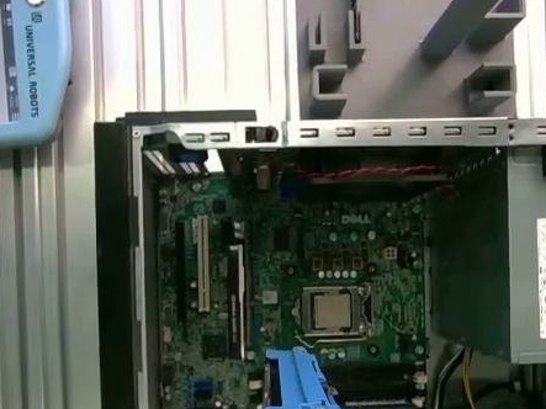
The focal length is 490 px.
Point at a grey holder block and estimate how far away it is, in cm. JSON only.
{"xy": [488, 88], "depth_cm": 44.9}
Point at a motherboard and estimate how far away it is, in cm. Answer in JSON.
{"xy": [264, 270], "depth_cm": 44.7}
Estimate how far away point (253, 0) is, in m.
0.462
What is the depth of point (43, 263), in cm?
45.7
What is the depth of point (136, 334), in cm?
29.3
